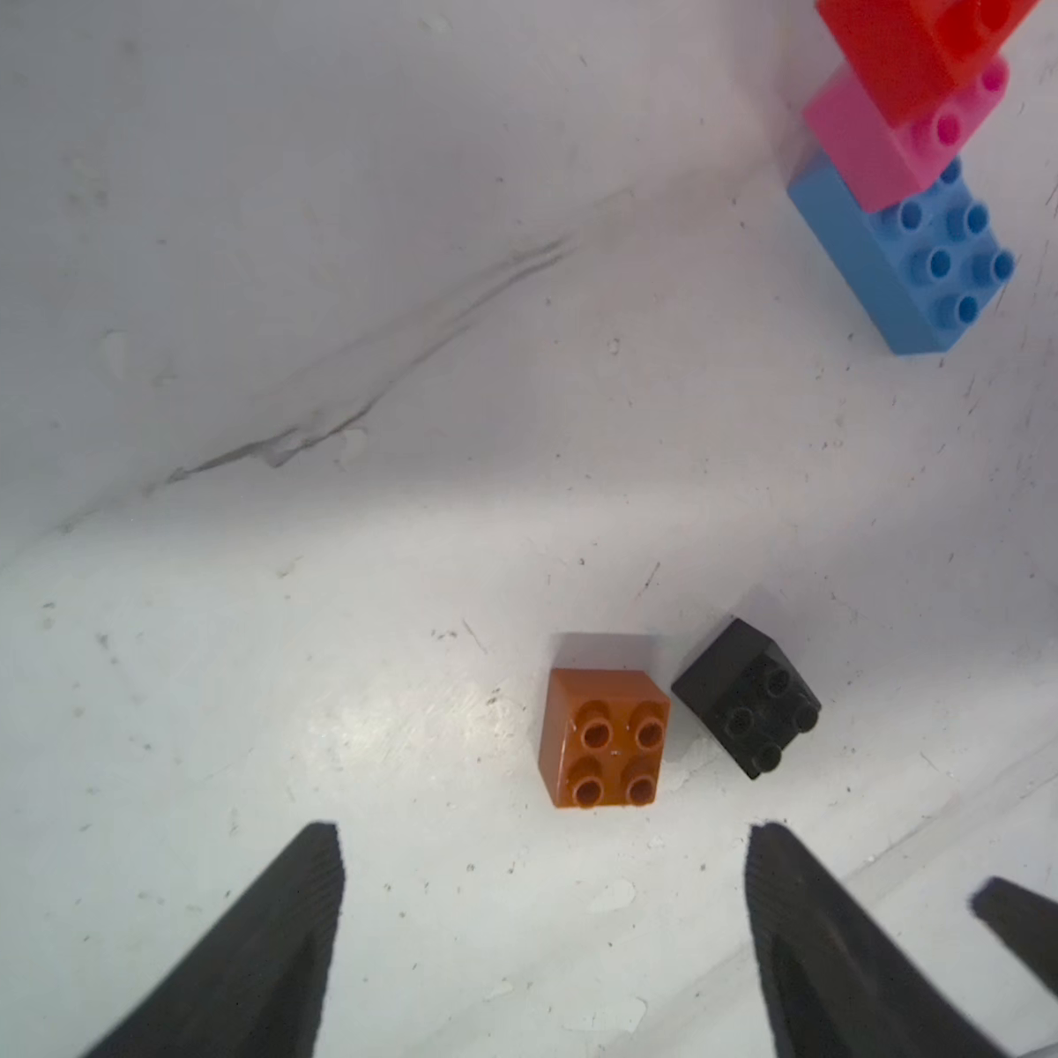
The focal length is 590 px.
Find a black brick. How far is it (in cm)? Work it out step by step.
Pixel: (749, 701)
Edge pixels: (711, 733), (790, 663)
Span in the image = √((790 − 711)² + (733 − 663)²) = 106 px
Actual span ≈ 3.1 cm
Distance from the camera = focal length × actual span ÷ span in the image = 590 × 3.1 ÷ 106 = 17.3 cm
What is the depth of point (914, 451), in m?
0.20
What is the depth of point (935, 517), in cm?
20.9
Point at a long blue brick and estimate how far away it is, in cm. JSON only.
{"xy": [928, 267], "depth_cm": 16.3}
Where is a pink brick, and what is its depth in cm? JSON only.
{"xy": [882, 137], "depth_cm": 13.9}
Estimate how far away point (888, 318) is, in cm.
18.2
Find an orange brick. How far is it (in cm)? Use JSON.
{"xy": [602, 736], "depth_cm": 16.8}
